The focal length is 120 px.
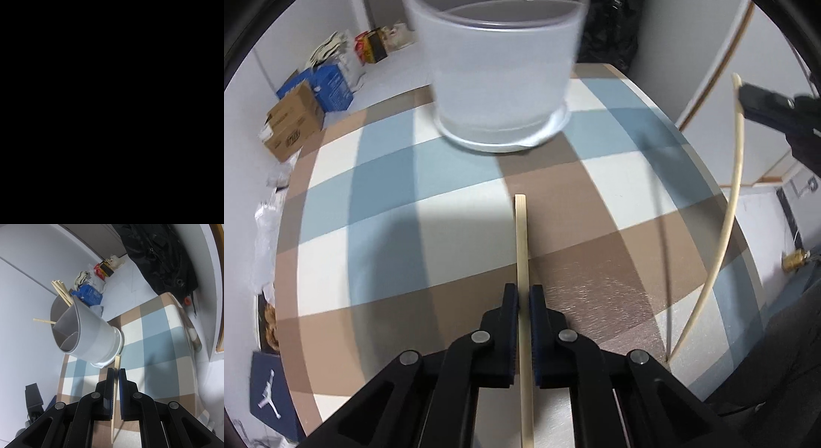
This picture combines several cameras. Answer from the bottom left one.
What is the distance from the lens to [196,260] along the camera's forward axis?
0.181 metres

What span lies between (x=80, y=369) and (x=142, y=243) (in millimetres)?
394

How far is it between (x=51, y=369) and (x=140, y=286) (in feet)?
4.038

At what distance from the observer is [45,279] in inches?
46.99

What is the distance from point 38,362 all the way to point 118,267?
178.8cm

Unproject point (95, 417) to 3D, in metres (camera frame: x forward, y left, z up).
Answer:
(0.064, 0.012, -0.053)

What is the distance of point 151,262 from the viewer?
25.5 centimetres

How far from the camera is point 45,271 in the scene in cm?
119.8

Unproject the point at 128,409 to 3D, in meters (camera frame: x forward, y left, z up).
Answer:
(0.067, -0.011, -0.049)

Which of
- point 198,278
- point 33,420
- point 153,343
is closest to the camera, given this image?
point 33,420

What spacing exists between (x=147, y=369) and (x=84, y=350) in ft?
0.416

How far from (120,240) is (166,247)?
2.206 m

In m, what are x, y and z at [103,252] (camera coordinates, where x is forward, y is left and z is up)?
(1.988, 0.205, 1.735)

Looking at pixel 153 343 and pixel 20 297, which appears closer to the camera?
pixel 153 343

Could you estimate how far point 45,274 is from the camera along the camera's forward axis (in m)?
1.195

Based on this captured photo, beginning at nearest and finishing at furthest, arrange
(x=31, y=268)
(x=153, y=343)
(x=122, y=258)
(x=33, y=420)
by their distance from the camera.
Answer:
(x=33, y=420), (x=153, y=343), (x=31, y=268), (x=122, y=258)

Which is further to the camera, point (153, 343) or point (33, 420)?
point (153, 343)

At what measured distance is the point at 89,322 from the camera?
219mm

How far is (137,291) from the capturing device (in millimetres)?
1079

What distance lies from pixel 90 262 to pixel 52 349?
181.5 cm

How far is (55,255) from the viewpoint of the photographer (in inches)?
52.77

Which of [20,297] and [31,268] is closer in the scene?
[20,297]

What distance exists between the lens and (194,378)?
0.461 ft
